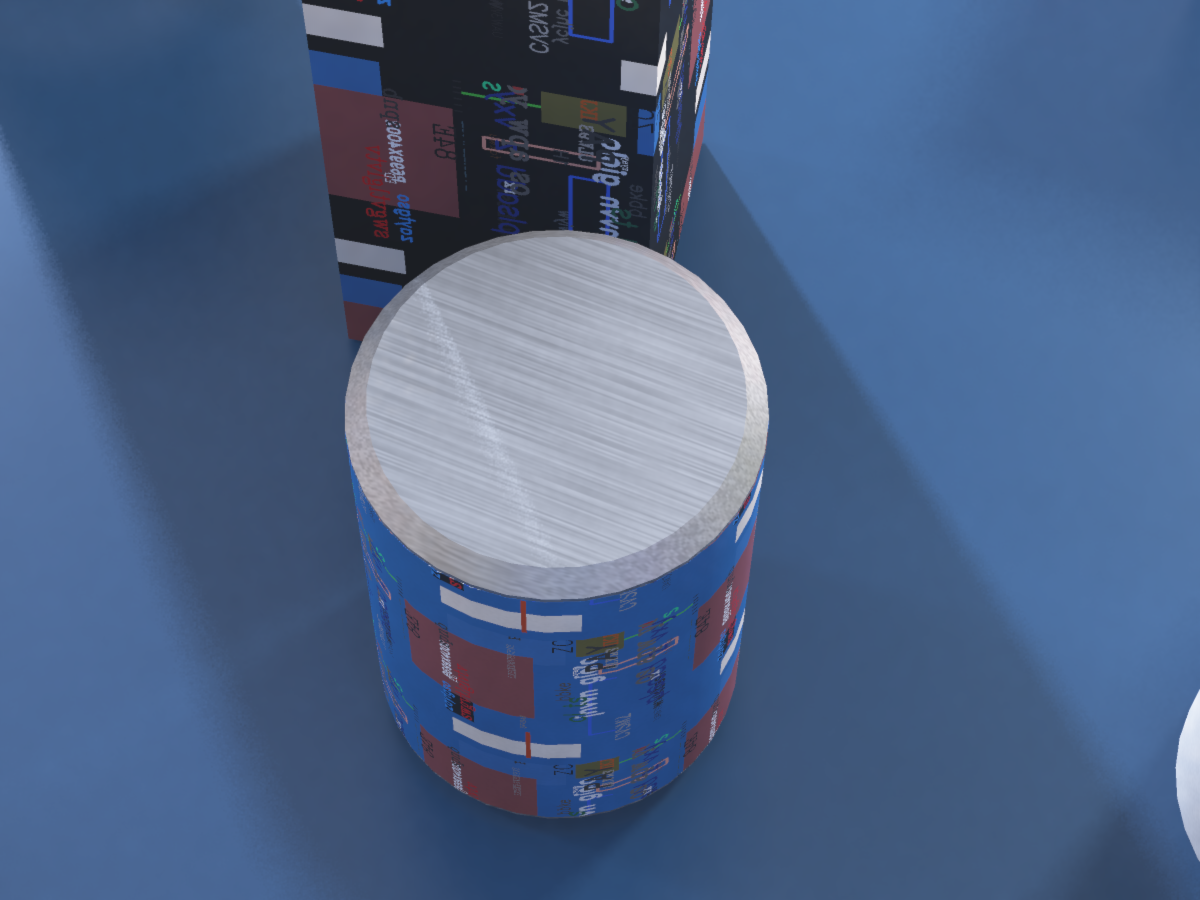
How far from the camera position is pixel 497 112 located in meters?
0.520

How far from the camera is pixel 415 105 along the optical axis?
0.524 meters

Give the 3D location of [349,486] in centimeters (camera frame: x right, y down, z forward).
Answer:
(-5.4, 0.8, 59.1)

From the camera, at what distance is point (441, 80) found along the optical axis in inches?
20.27

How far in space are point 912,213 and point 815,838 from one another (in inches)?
6.03

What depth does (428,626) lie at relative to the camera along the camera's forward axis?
0.489 meters

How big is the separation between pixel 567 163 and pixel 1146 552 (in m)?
0.155

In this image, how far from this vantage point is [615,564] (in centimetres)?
46.1

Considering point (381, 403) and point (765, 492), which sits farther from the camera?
point (765, 492)

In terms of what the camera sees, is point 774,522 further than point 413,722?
Yes

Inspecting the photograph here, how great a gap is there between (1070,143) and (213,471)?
0.692 ft

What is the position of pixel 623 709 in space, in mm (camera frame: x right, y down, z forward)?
(4, 48, 508)

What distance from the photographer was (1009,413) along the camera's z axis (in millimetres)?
601

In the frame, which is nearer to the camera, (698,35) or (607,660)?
(607,660)

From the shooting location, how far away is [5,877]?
54.8cm

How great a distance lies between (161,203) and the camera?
0.625 meters

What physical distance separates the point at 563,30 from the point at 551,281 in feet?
0.151
